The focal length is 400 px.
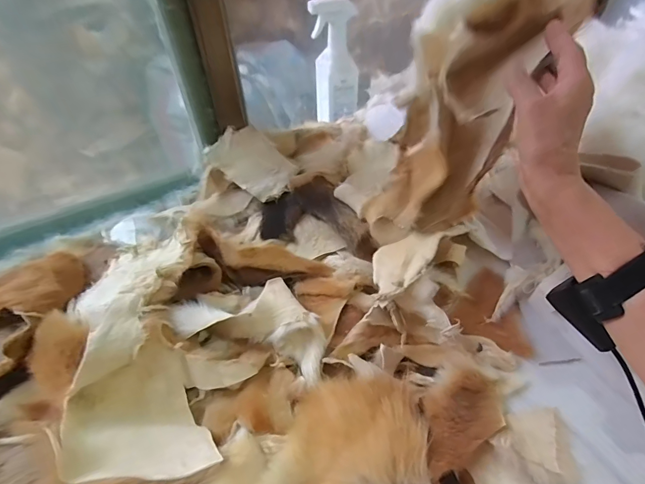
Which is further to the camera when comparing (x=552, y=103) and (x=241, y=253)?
(x=241, y=253)

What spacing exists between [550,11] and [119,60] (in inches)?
61.67

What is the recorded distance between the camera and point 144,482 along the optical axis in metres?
0.337

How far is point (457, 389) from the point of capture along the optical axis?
1.261ft

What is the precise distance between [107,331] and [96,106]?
4.805ft

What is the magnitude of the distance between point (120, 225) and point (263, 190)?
19.5 cm

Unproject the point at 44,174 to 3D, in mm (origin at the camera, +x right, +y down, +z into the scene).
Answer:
(-1002, -233, 1655)

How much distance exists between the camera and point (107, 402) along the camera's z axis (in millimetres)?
415

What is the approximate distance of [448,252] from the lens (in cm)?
49.4

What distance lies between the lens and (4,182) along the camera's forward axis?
5.213ft

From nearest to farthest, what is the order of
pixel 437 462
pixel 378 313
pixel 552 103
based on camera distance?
pixel 552 103
pixel 437 462
pixel 378 313

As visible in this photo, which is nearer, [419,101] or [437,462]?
[437,462]

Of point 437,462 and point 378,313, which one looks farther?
point 378,313

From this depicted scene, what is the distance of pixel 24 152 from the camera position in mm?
1589

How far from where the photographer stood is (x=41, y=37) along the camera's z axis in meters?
1.471

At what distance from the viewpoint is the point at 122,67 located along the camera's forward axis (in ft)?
5.191

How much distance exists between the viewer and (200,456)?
0.361 metres

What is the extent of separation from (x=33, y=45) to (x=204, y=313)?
1.458 meters

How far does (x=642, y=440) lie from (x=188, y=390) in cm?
46.8

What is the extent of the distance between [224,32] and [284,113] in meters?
1.107

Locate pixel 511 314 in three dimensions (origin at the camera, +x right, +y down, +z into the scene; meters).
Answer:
(0.228, 0.088, 0.442)

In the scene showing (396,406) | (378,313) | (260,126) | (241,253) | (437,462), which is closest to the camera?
(437,462)

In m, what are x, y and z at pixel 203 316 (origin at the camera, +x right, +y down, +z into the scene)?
(-0.124, 0.083, 0.440)
